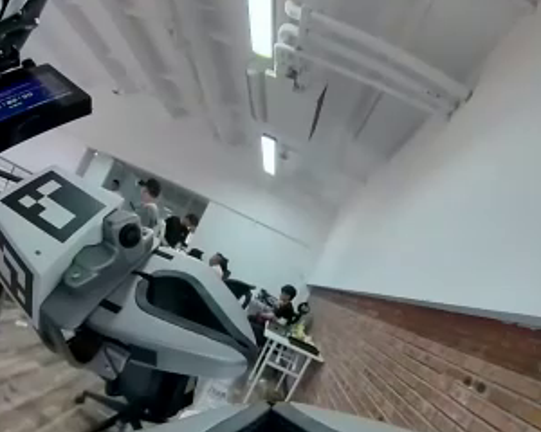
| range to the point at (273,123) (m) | 3.02 |
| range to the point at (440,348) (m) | 0.89 |
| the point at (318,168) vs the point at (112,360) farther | point at (318,168) |
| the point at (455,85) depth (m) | 1.47 |
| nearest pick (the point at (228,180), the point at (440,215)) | point at (440,215) |
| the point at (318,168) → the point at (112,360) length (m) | 4.21 |
